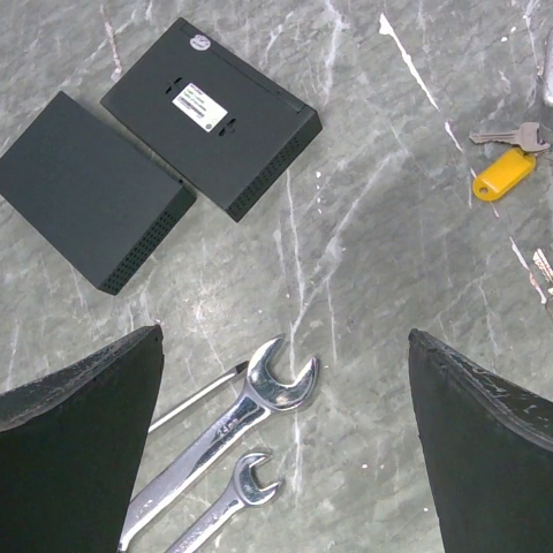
Q1. Which way, left or right, should the key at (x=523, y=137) be dragged across the image to reach the white label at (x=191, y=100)?
A1. left

Q2. Going by the photo, to move the yellow tag to where the white label is, would you go right or left?
A2. left

Q3. Moving forward 30 centimetres, would the gripper's fingertips go farther than the key?
A3. Yes.

